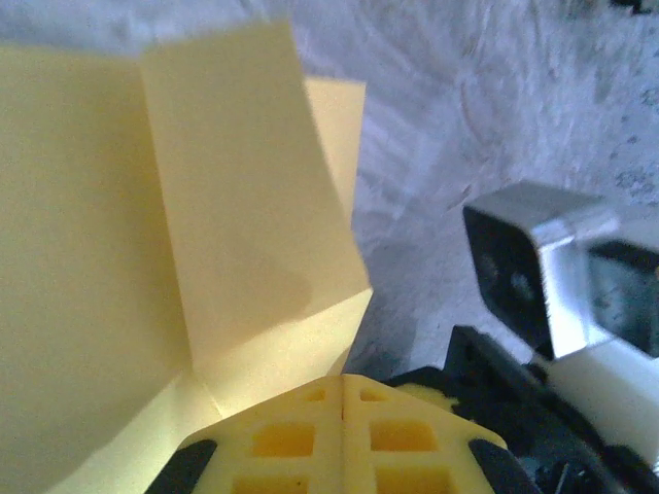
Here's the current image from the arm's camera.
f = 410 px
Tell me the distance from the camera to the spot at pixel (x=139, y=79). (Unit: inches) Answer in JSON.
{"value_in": 2.6}

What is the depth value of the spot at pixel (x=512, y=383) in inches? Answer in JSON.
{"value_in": 5.2}

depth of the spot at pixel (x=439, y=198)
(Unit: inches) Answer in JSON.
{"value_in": 6.5}

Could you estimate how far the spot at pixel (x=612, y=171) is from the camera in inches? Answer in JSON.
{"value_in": 23.5}

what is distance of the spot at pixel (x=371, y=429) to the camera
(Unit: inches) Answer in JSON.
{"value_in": 2.7}

